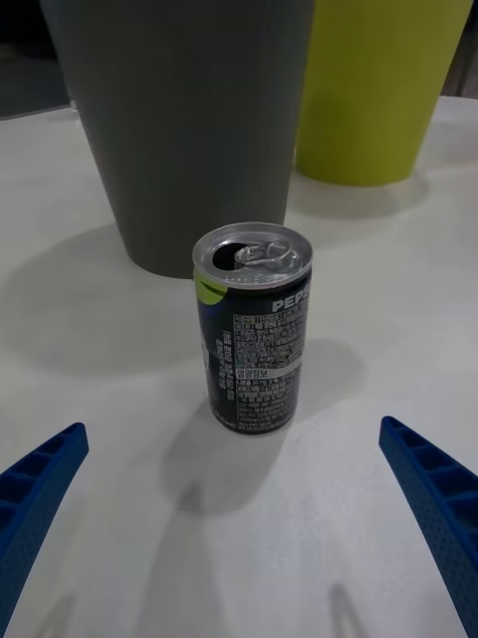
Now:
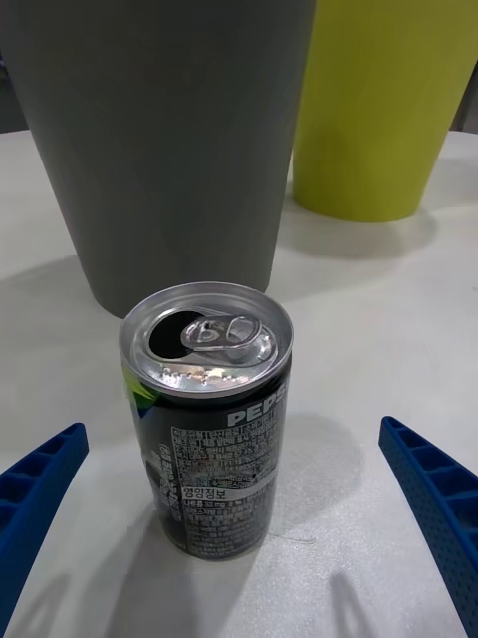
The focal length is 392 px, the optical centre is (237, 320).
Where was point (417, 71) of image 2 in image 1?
[407, 43]
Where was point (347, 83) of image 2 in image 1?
[343, 57]
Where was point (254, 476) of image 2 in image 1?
[287, 357]
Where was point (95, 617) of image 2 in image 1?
[174, 471]
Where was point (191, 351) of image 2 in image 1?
[243, 265]
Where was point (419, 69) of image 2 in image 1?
[408, 41]
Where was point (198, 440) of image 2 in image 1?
[251, 324]
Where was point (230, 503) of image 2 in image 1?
[270, 381]
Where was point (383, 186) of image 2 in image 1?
[379, 152]
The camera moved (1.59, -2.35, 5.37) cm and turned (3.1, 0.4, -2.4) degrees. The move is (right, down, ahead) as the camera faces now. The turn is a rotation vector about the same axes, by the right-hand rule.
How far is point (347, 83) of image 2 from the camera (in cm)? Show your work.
Same point in image 1: (343, 57)
Lens distortion: small
Corrected for the turn = (343, 57) rotated by (-3.1, -0.4, 2.4) degrees = (347, 92)
Parallax in y = 92 - 83 = 9 px, too small to triangulate
Depth by eye ~ 36.0 cm
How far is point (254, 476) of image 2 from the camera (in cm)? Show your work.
Same point in image 1: (287, 357)
Lens distortion: small
Corrected for the turn = (287, 357) rotated by (-3.1, -0.4, 2.4) degrees = (283, 381)
Parallax in y = 381 - 476 = -95 px
Pixels from centre = 381 - 320 = 61 px
Depth = (focal length * move down - pixels from centre * move ahead) / parallax = (392 * (-2.35) - 61 * 5.37) / (-95) = (-921.2 - 327.57) / (-95) = -1248.77 / (-95) = 13.1 cm
